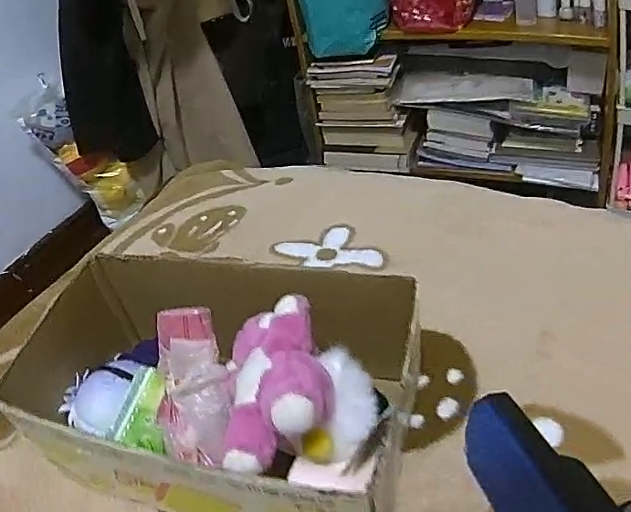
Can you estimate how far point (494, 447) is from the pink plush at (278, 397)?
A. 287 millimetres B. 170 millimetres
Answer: B
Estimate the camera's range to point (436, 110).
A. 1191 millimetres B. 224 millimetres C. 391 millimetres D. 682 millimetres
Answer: A
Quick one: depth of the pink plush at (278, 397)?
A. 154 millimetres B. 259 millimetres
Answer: B
